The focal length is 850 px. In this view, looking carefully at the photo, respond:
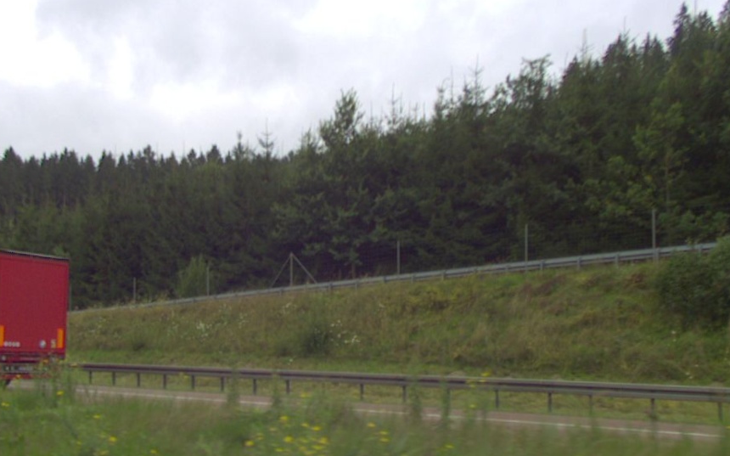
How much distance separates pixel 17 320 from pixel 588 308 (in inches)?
698

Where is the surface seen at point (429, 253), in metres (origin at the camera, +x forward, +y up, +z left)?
(42.76, -1.24, -3.02)

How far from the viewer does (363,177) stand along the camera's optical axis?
45.3 meters

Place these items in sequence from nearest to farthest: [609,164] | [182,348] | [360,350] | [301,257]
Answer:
[360,350], [182,348], [609,164], [301,257]

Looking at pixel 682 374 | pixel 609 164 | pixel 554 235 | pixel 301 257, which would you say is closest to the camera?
pixel 682 374

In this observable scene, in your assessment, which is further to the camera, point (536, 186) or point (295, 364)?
point (536, 186)

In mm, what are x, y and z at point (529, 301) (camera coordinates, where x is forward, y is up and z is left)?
(30822, -2526, -5652)

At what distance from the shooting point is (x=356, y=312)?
33496mm

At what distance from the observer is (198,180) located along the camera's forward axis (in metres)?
55.3

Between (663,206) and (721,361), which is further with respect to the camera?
(663,206)

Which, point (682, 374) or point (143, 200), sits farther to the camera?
point (143, 200)

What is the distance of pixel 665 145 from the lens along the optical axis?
126 ft

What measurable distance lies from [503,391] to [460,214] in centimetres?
2119

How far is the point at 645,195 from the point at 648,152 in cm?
219

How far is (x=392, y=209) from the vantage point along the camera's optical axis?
44.1 metres

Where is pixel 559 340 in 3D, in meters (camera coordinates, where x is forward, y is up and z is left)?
(27.38, -3.47, -5.95)

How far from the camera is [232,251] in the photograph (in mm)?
48869

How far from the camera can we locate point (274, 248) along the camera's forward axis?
46.6 meters

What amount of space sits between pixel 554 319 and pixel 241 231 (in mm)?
23164

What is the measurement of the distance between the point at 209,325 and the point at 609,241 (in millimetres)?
17948

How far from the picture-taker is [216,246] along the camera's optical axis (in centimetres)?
4836

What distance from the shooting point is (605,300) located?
2969cm

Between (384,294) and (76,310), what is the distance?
48.1ft
